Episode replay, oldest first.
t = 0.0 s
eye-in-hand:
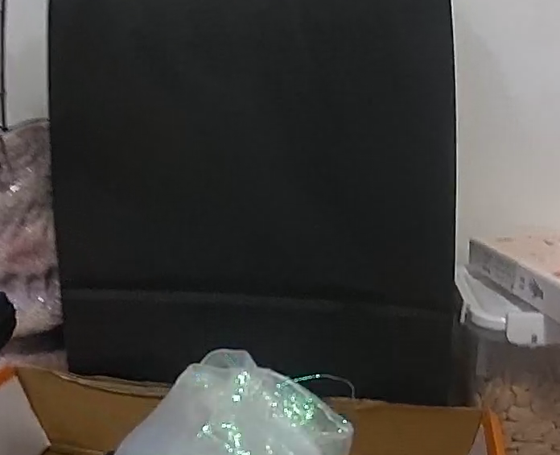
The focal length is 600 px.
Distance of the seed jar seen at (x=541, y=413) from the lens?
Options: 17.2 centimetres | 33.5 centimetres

33.5 centimetres

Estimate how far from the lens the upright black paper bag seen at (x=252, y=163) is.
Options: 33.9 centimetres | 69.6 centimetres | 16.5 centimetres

33.9 centimetres

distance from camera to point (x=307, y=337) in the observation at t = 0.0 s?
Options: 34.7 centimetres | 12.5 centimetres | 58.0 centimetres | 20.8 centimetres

34.7 centimetres

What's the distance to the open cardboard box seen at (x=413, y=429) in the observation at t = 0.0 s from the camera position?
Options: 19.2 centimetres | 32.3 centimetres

32.3 centimetres

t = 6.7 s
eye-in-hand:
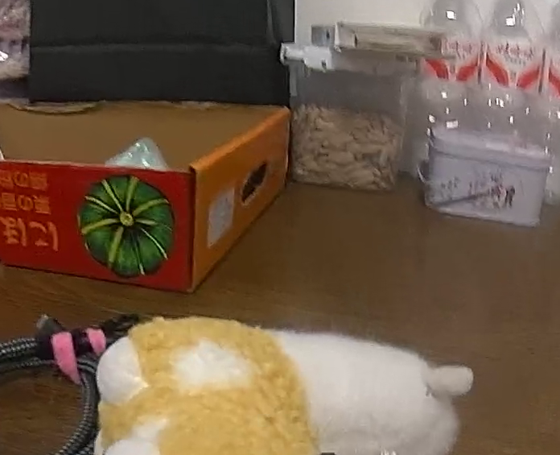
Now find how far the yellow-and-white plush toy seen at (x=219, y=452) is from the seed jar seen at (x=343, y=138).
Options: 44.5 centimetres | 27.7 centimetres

44.5 centimetres

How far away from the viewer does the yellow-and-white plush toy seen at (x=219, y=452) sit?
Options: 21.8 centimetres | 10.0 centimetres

10.0 centimetres

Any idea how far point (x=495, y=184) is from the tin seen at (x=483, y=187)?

1.0 centimetres

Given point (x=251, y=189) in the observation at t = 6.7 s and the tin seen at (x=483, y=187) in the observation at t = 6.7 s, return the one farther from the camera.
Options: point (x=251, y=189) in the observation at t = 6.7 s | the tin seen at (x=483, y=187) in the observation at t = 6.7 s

the tin seen at (x=483, y=187) in the observation at t = 6.7 s

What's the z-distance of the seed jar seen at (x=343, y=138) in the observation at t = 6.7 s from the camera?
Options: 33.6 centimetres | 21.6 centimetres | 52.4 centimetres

52.4 centimetres

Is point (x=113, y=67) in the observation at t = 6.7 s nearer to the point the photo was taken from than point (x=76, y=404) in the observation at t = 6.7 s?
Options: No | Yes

No

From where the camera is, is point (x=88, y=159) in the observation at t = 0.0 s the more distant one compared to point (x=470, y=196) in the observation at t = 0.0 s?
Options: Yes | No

No

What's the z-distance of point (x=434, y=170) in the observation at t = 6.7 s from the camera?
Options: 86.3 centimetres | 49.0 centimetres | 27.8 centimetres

49.0 centimetres

